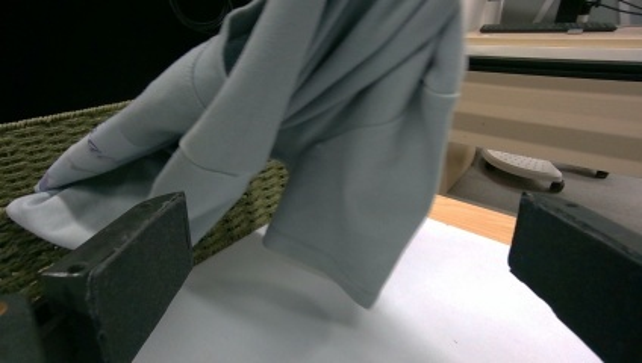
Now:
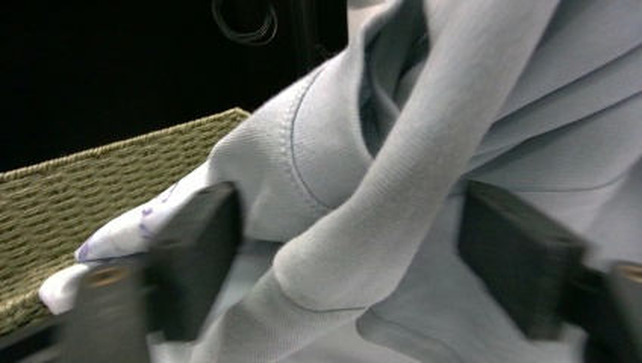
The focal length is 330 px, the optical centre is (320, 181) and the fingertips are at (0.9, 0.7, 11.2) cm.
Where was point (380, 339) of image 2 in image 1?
[279, 248]
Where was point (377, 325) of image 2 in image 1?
[277, 238]
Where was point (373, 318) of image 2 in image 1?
[274, 233]
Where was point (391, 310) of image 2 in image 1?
[287, 225]
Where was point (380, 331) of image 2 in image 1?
[279, 243]
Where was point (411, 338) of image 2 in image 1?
[302, 248]
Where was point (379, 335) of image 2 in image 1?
[278, 245]
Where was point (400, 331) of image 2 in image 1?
[294, 243]
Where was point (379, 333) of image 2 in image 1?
[278, 244]
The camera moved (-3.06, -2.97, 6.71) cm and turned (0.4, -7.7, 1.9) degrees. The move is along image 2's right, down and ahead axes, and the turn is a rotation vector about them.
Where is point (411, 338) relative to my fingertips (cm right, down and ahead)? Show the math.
Match in image 1: (302, 248)
Lens distortion: small
Corrected for the turn = (302, 248) rotated by (-0.4, 7.7, -1.9) degrees = (349, 250)
Shift in y = 250 - 338 = -88 px
Pixels from centre = 250 - 181 = 69 px
Depth = (focal length * move down - pixels from centre * move ahead) / shift = (330 * (-2.97) - 69 * 6.71) / (-88) = (-980.1 - 462.99) / (-88) = -1443.09 / (-88) = 16.4 cm
Right of the camera = (x - centre x) * depth / focal length = (411 - 320) * 16.4 / 330 = 4.5 cm
Down from the camera = (y - centre y) * depth / focal length = (338 - 181) * 16.4 / 330 = 7.8 cm
Offset = (right, down, depth) - fingertips = (4.5, 7.8, 16.4) - (0.9, 0.7, 11.2) = (3.6, 7.1, 5.2) cm
Is that point where the fingertips would close? no
